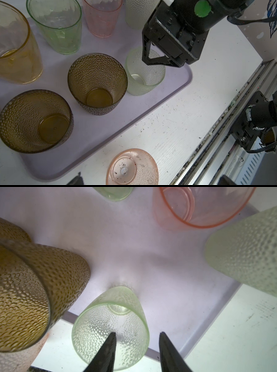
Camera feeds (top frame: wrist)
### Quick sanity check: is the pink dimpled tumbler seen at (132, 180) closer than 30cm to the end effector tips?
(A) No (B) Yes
B

